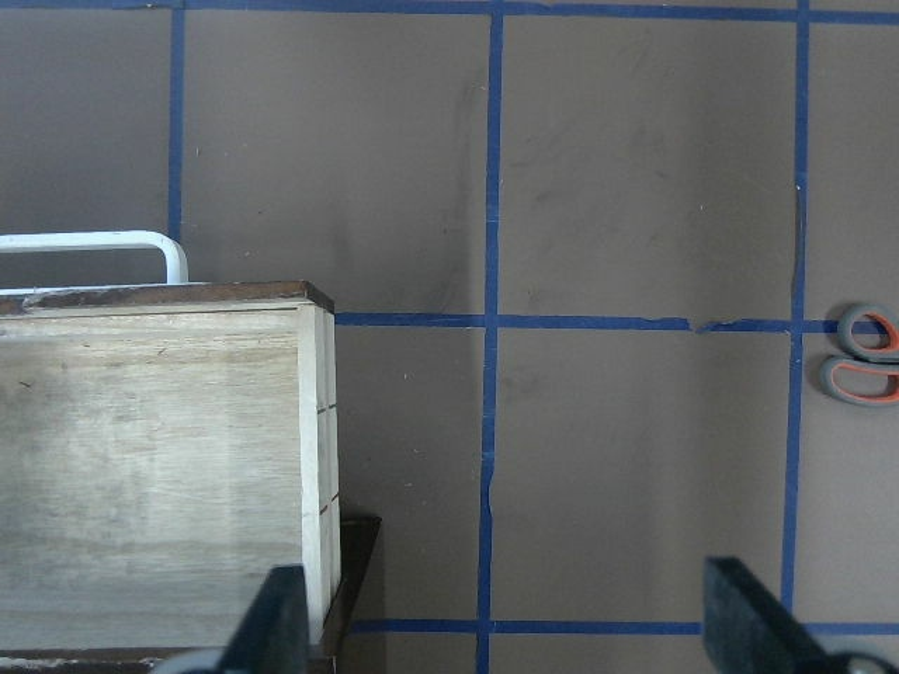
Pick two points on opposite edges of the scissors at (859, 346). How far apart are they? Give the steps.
Real size ≈ 7.7 cm
Edge pixels: (859, 305), (859, 405)
Size in the image = 405 - 305 = 100 px
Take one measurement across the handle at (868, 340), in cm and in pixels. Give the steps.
Real size ≈ 4.4 cm
Edge pixels: (868, 305), (868, 361)
Size in the image = 361 - 305 = 56 px
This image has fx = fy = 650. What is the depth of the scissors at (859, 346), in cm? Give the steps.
Depth = focal length · real size / size in the image = 650 · 7.7 / 100 = 50.0 cm
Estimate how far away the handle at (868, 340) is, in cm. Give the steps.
Depth = focal length · real size / size in the image = 650 · 4.4 / 56 = 51.1 cm
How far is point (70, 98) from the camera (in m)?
0.495
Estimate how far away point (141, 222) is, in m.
0.499
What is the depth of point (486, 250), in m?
0.503
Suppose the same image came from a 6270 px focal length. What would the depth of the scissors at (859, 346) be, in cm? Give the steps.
Depth = focal length · real size / size in the image = 6270 · 7.7 / 100 = 482.8 cm
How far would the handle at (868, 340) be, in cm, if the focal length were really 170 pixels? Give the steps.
Depth = focal length · real size / size in the image = 170 · 4.4 / 56 = 13.4 cm
